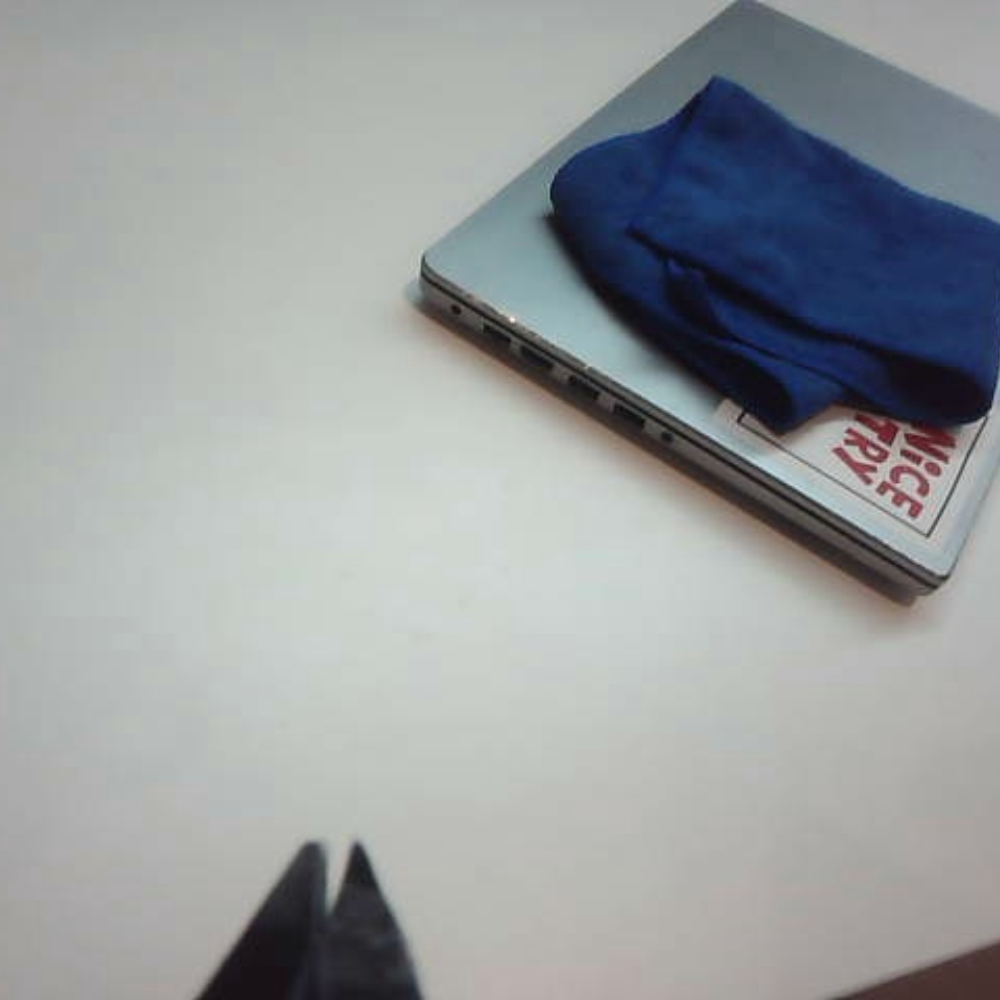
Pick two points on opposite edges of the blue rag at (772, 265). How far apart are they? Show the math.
Physical size ≈ 18.8 cm
Opposite edges: (571, 160), (995, 383)
Apparent size = √((995 - 571)² + (383 - 160)²) = 479 px
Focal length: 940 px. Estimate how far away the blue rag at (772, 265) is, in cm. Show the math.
Distance from the camera = focal length × physical size / apparent size = 940 × 18.8 / 479 = 36.9 cm
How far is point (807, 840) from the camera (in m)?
0.284
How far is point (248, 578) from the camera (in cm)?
31.1
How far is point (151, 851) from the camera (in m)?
0.258
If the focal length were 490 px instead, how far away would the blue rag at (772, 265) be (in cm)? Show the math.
Distance from the camera = focal length × physical size / apparent size = 490 × 18.8 / 479 = 19.2 cm
